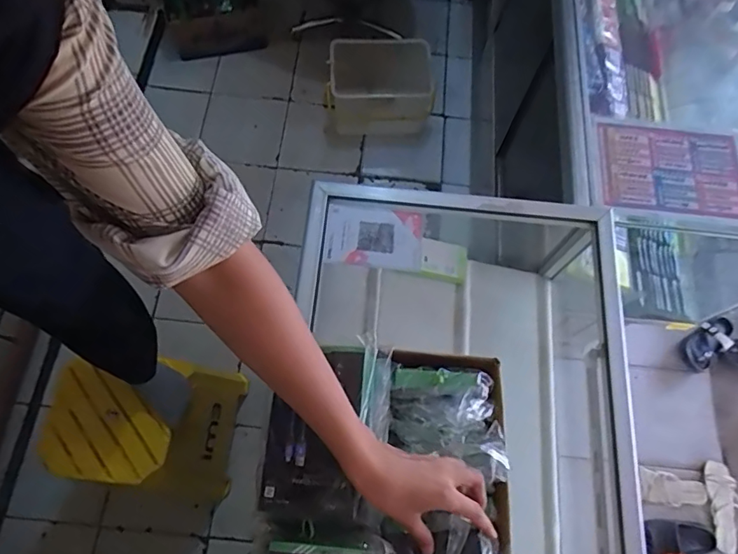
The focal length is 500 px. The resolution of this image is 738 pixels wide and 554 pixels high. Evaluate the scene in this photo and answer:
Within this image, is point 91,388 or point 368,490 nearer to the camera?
point 368,490

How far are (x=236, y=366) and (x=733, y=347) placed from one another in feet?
5.18

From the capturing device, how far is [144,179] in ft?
0.92

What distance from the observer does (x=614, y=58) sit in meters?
1.35

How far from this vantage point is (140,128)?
0.898 feet

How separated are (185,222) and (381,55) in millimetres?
1606

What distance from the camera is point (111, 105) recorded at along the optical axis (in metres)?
0.26

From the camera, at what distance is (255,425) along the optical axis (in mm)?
1504

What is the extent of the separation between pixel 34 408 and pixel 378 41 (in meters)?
1.62

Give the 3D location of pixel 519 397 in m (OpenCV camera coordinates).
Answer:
(0.294, 0.234, 0.978)

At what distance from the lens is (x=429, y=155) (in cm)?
179.9

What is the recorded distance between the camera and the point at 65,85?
0.24m

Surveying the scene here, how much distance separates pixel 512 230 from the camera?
1004mm

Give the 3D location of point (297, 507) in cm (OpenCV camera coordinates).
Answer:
(-6.5, 21.0, 45.6)

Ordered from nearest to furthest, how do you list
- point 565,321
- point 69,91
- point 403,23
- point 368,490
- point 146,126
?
point 69,91, point 146,126, point 368,490, point 565,321, point 403,23

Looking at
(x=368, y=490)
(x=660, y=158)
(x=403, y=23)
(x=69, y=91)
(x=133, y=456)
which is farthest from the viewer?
(x=403, y=23)

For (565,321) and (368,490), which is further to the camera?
(565,321)

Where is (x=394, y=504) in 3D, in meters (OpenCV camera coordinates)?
(0.021, 0.193, 0.426)

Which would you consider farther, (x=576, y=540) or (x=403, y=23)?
(x=403, y=23)

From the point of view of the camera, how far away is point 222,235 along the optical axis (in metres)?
0.31

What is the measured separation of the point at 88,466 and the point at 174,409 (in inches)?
7.55

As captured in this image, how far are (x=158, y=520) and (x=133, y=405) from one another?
1.749ft

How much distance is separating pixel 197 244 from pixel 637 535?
2.222 ft
